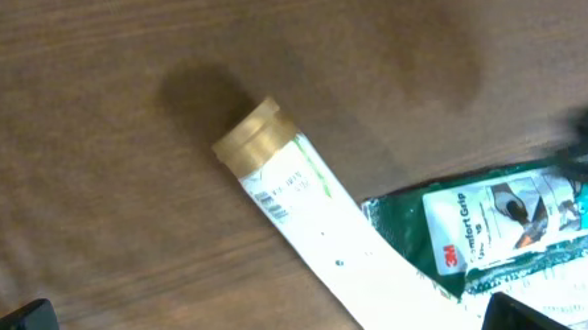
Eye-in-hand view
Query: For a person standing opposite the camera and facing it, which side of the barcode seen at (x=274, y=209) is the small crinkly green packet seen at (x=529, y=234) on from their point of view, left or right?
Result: left
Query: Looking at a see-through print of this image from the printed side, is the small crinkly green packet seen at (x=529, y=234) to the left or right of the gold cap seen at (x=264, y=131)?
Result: right
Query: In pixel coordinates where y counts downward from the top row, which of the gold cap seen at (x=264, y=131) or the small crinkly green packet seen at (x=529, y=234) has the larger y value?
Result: the small crinkly green packet
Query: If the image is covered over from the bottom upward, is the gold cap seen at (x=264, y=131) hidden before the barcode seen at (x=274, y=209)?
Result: no
